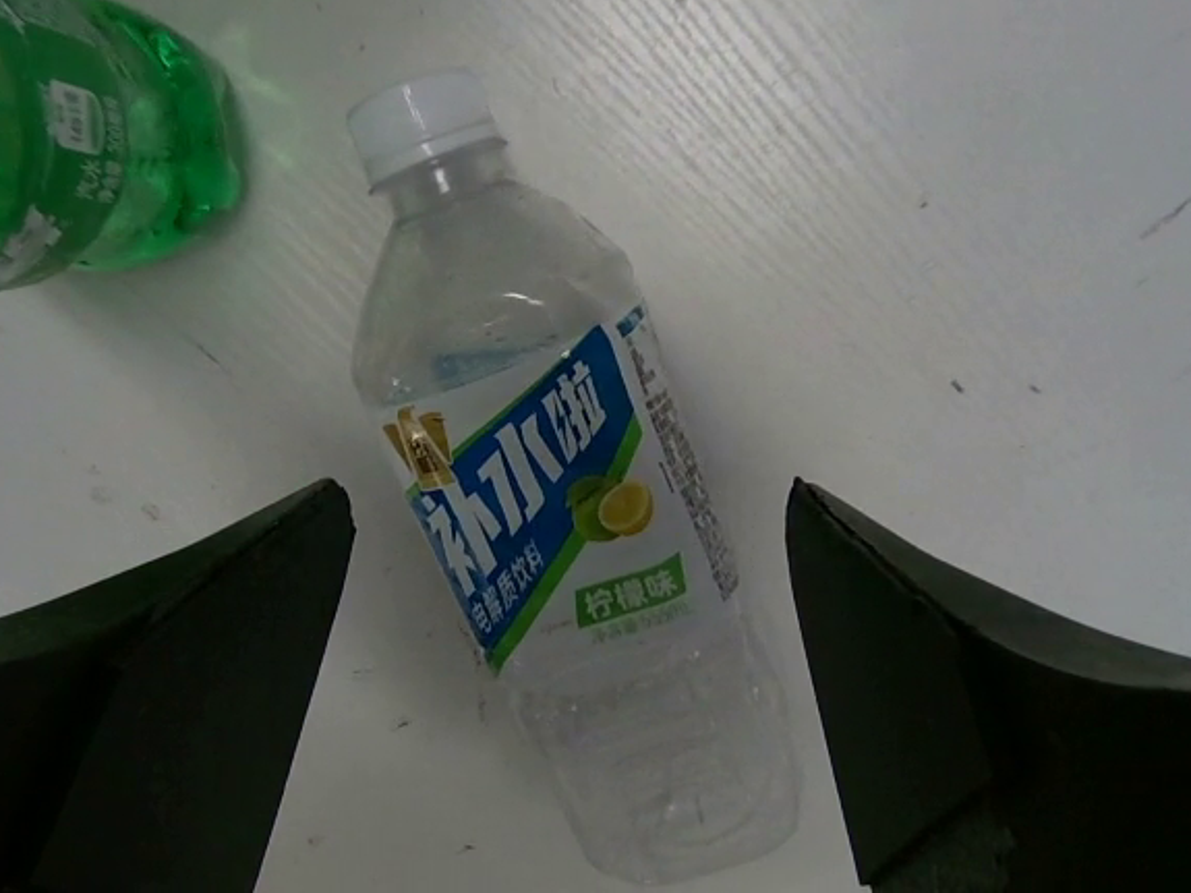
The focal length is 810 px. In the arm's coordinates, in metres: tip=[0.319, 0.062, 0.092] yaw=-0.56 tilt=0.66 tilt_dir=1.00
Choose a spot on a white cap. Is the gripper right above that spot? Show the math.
White cap: pixel (427, 117)
Where the gripper would land: (569, 474)
Offset right in the image ≈ -0.033 m
Offset up in the image ≈ 0.071 m
Image right, in the arm's axes = (cos(yaw), sin(yaw)) = (cos(-0.56), sin(-0.56)) = (0.847, -0.531)
Image up, in the arm's axes = (-sin(yaw), cos(yaw)) = (0.531, 0.847)
Move = offset right * image right + offset up * image up = -0.033 * (0.847, -0.531) + 0.071 * (0.531, 0.847) = (0.010, 0.078) m
Target = tip + move = (0.319, 0.062) + (0.010, 0.078) = (0.329, 0.140) m
Length of the move = sqrt(0.010^2 + 0.078^2) = 0.079 m
Lined up (within 0.02 m)? 0.079 >= 0.02, so no
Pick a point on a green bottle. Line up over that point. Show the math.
Green bottle: pixel (88, 125)
Where the gripper would land: (569, 474)
Offset right in the image ≈ -0.082 m
Offset up in the image ≈ 0.065 m
Image right, in the arm's axes = (cos(yaw), sin(yaw)) = (cos(-0.56), sin(-0.56)) = (0.847, -0.531)
Image up, in the arm's axes = (-sin(yaw), cos(yaw)) = (0.531, 0.847)
Move = offset right * image right + offset up * image up = -0.082 * (0.847, -0.531) + 0.065 * (0.531, 0.847) = (-0.035, 0.099) m
Target = tip + move = (0.319, 0.062) + (-0.035, 0.099) = (0.284, 0.161) m
Length of the move = sqrt((-0.035)^2 + 0.099^2) = 0.105 m
Lined up already (within 0.02 m)? 0.105 >= 0.02, so no
